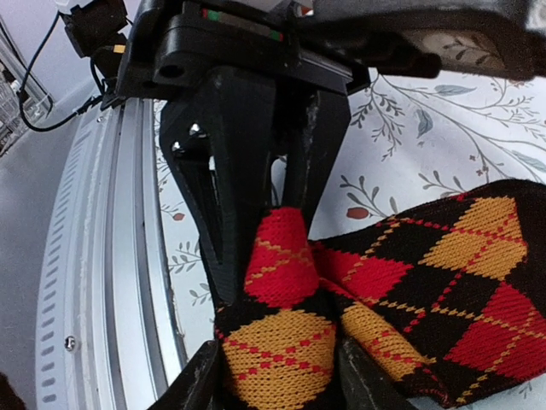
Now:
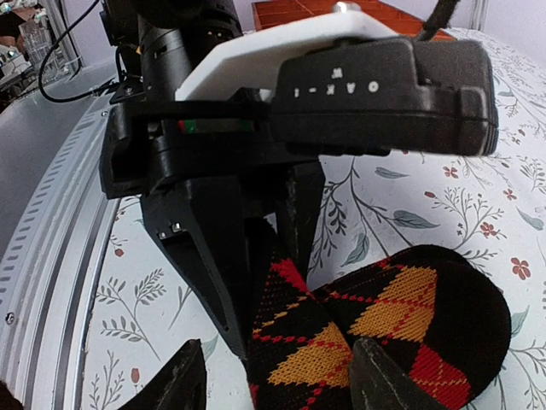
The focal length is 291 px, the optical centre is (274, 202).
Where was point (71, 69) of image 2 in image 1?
[43, 109]
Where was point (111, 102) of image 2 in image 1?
[102, 108]
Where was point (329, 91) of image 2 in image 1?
out of view
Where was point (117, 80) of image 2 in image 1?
[98, 94]
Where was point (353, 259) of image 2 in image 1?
[423, 130]
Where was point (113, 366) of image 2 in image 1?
hidden
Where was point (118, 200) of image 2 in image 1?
[153, 174]
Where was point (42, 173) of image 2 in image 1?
[54, 195]
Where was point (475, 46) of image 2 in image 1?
moved
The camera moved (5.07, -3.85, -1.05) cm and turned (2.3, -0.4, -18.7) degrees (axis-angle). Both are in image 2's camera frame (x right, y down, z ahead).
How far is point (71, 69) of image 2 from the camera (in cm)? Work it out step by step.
Match in image 1: (43, 109)
Lens distortion: too large to triangulate
Depth: about 54.1 cm
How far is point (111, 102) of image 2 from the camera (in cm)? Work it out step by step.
Match in image 1: (102, 108)
Lens distortion: too large to triangulate
Depth: about 34.9 cm
